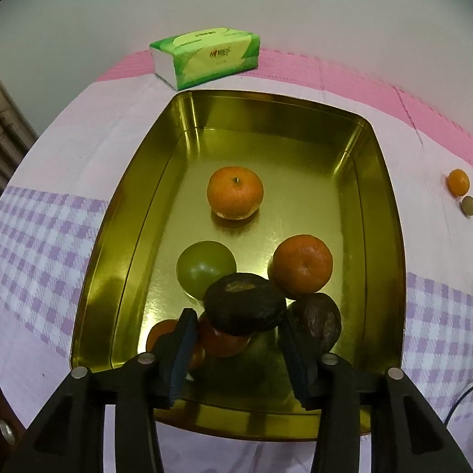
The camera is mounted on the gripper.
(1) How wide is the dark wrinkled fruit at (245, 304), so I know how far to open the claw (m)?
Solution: 0.040 m wide.
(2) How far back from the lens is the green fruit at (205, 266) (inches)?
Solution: Estimated at 5.0 in.
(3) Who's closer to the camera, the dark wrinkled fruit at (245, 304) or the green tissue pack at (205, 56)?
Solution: That would be the dark wrinkled fruit.
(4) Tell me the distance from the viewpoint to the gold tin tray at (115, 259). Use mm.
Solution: Roughly 134 mm.
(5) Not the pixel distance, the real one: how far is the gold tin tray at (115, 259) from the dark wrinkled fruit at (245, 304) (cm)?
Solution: It comes to 8.9 cm.
